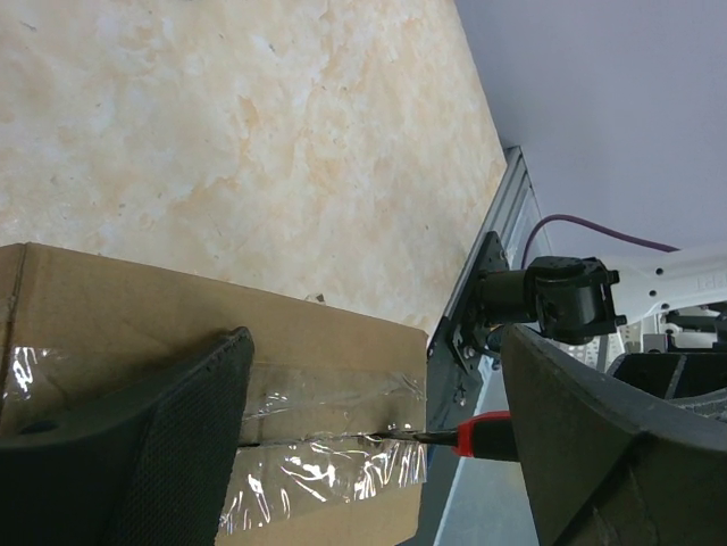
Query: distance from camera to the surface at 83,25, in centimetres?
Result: The surface at 83,25 sits about 23.9cm away.
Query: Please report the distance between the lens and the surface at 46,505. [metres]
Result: The camera is 0.057m from the surface at 46,505.
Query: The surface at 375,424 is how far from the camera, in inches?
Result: 7.8in, roughly.
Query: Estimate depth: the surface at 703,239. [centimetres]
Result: Somewhere near 74.7cm.
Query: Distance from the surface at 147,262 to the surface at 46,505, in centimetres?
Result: Looks like 21.5cm.
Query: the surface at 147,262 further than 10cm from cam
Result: yes
